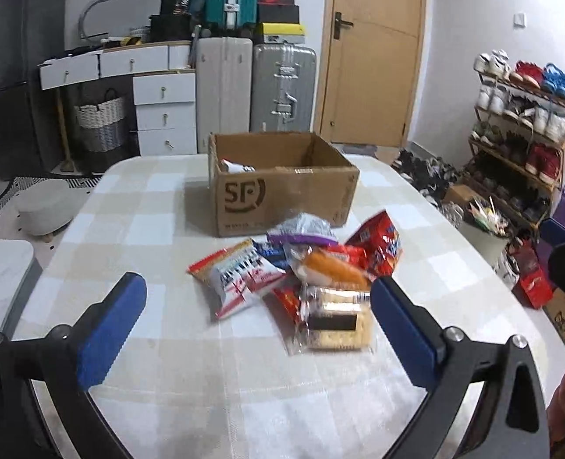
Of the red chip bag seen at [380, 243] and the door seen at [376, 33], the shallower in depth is the red chip bag.
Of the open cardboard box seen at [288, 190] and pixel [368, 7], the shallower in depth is the open cardboard box seen at [288, 190].
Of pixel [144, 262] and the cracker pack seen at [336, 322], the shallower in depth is the cracker pack seen at [336, 322].
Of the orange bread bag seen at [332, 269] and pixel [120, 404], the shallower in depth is pixel [120, 404].
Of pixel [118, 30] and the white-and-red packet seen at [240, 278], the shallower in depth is the white-and-red packet seen at [240, 278].
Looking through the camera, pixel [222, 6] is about 107.3 cm away.
